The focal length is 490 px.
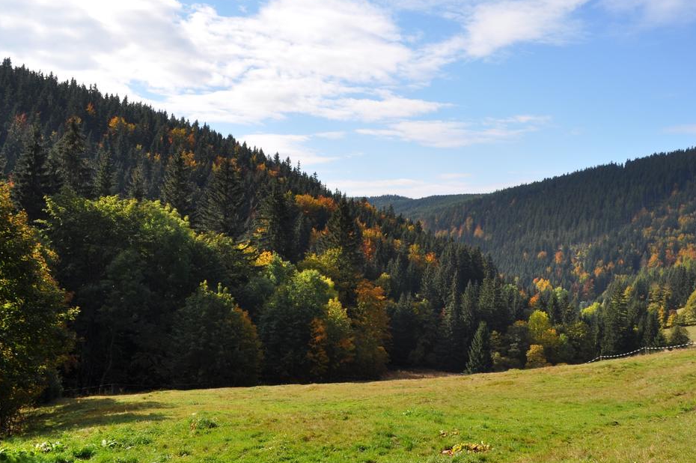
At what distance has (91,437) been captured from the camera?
82.6ft

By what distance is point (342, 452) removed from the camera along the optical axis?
2253 centimetres

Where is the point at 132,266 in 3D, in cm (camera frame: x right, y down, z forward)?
(-2651, 413, 6302)

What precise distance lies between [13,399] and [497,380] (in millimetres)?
39713

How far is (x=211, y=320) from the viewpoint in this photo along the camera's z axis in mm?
64248

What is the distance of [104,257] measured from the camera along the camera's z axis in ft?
210

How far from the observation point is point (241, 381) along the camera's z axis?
66.2 meters

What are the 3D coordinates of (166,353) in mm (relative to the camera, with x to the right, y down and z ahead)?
(-22778, 15295, 64970)

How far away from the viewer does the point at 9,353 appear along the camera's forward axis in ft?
101

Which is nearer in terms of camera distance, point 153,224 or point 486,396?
point 486,396

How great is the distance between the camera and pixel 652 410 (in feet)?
107

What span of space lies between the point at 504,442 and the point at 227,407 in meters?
18.9

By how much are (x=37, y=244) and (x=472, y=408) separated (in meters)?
38.0

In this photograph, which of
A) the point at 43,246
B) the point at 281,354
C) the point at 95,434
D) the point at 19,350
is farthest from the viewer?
the point at 281,354

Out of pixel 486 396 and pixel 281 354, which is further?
pixel 281 354

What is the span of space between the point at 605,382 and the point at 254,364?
42662 millimetres

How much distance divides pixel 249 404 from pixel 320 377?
150ft

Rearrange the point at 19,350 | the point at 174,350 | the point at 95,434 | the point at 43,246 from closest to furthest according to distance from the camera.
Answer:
the point at 95,434
the point at 19,350
the point at 43,246
the point at 174,350

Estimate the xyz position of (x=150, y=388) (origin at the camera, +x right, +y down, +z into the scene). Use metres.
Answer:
(-23.69, 18.72, 62.32)

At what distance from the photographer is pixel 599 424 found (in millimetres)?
28967

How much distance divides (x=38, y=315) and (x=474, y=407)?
28.9 meters

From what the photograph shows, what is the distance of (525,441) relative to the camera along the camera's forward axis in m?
24.7

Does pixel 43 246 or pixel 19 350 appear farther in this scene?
pixel 43 246
